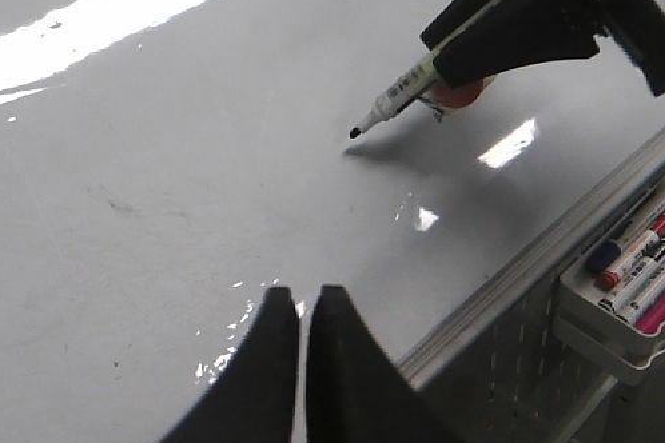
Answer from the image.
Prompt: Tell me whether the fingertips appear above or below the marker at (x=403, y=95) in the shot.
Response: In the shot, the fingertips are below the marker at (x=403, y=95).

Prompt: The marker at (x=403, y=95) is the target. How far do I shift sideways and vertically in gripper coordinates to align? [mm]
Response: It's 56 millimeters right and 24 millimeters down in the gripper's frame.

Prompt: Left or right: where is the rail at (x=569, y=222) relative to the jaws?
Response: Right!

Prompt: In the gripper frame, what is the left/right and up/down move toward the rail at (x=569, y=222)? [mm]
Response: In the gripper's frame, pointing the fingers straight at the rail at (x=569, y=222) calls for a shift of 172 millimeters right and 119 millimeters down.

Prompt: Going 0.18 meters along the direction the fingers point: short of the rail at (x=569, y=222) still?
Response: yep

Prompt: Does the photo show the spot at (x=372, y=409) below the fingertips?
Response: Yep.

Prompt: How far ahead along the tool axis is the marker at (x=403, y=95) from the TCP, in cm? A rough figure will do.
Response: 24 centimeters from the fingertips.

